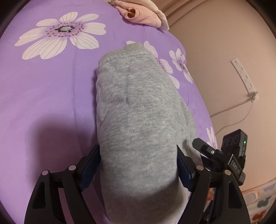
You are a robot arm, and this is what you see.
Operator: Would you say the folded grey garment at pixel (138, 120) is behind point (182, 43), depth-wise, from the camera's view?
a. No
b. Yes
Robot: a
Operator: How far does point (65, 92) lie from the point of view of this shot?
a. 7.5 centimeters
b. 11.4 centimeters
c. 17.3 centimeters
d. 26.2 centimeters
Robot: b
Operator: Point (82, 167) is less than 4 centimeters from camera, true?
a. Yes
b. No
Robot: b
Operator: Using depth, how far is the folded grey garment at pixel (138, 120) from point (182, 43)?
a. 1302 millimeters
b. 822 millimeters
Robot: a
